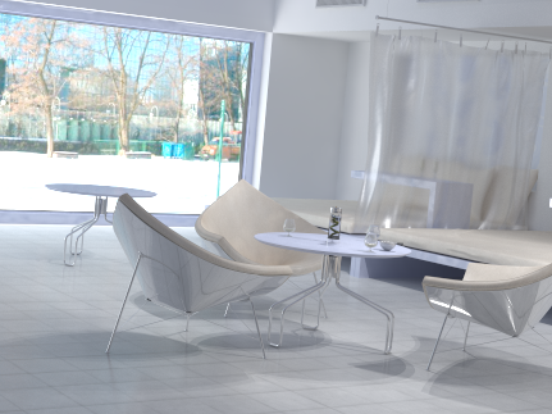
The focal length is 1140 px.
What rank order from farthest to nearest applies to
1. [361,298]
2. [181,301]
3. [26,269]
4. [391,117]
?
1. [391,117]
2. [26,269]
3. [361,298]
4. [181,301]

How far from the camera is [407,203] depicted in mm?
8989

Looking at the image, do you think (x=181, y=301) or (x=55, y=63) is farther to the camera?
(x=55, y=63)

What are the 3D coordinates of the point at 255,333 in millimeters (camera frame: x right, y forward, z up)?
(-113, 6137, -683)

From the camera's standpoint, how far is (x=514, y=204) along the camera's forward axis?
9.76m

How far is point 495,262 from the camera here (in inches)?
300

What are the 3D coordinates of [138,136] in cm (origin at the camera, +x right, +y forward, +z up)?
(-155, 1273, 79)

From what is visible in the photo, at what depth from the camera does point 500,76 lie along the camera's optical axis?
30.9 ft

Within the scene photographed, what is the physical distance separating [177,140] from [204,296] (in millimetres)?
7829

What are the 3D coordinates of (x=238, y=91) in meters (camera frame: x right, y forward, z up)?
(-0.44, 13.44, 1.36)

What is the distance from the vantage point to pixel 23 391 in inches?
176

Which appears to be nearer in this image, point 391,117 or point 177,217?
point 391,117

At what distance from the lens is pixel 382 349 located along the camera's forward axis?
6058 mm

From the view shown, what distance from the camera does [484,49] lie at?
929 cm

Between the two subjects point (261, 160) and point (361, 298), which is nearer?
point (361, 298)

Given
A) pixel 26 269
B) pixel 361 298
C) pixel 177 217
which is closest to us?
pixel 361 298

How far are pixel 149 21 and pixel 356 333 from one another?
17.4ft

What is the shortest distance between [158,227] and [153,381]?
738mm

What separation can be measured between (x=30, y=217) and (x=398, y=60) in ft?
12.3

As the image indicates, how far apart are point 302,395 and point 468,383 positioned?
957 mm

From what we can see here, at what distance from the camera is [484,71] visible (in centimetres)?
931

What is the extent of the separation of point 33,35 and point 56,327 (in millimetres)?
6677

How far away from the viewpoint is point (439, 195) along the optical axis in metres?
9.13
